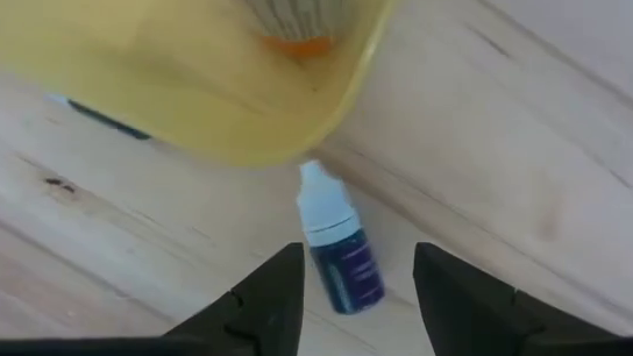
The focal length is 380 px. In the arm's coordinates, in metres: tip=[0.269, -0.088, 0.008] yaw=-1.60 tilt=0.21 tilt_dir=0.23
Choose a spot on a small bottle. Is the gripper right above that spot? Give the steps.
Small bottle: pixel (336, 236)
Spot straight below the gripper: (358, 245)
Offset right in the image ≈ -0.006 m
Offset up in the image ≈ 0.003 m
Image right, in the arm's axes = (cos(yaw), sin(yaw)) = (cos(-1.60), sin(-1.60)) = (-0.029, -1.000)
Image up, in the arm's axes = (-sin(yaw), cos(yaw)) = (1.000, -0.029)
Move = offset right × image right + offset up × image up = -0.006 × (-0.029, -1.000) + 0.003 × (1.000, -0.029) = (0.003, 0.006) m
Target = tip + move = (0.269, -0.088) + (0.003, 0.006) = (0.272, -0.082) m
Length of the move = √(0.003² + 0.006²) = 0.007 m
Lined up (within 0.02 m)? 0.007 < 0.02, so yes
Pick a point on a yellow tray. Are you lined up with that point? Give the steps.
Yellow tray: pixel (140, 45)
Spot straight below the gripper: (358, 245)
Offset right in the image ≈ -0.072 m
Offset up in the image ≈ 0.064 m
Image right, in the arm's axes = (cos(yaw), sin(yaw)) = (cos(-1.60), sin(-1.60)) = (-0.029, -1.000)
Image up, in the arm's axes = (-sin(yaw), cos(yaw)) = (1.000, -0.029)
Move = offset right × image right + offset up × image up = -0.072 × (-0.029, -1.000) + 0.064 × (1.000, -0.029) = (0.066, 0.070) m
Target = tip + move = (0.269, -0.088) + (0.066, 0.070) = (0.335, -0.018) m
Length of the move = √(0.066² + 0.070²) = 0.096 m
Lined up (within 0.02 m)? 0.096 ≥ 0.02, so no
